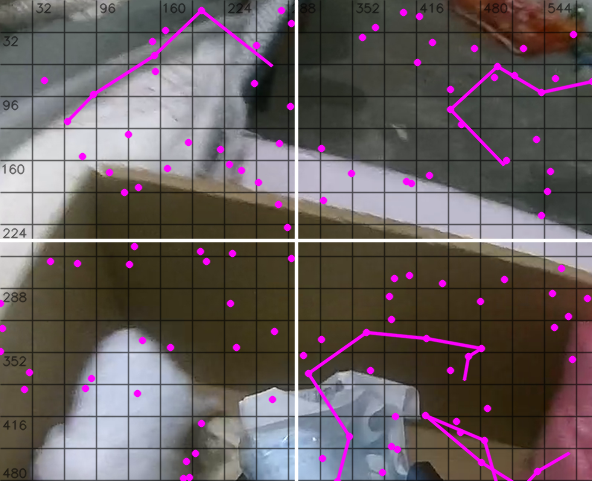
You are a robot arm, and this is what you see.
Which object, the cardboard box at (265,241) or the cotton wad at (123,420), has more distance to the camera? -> the cardboard box
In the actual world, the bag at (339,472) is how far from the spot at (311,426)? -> 0.013 metres
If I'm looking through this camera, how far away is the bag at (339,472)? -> 0.112 metres
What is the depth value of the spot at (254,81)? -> 0.438 metres
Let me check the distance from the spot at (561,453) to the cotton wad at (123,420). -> 0.135 metres
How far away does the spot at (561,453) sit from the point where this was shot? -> 0.157 metres
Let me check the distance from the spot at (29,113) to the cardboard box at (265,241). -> 0.149 metres
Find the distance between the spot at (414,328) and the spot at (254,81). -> 0.302 metres
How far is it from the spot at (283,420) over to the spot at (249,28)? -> 0.416 metres
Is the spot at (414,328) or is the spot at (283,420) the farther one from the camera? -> the spot at (414,328)
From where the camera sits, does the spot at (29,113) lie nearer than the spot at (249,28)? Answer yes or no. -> yes
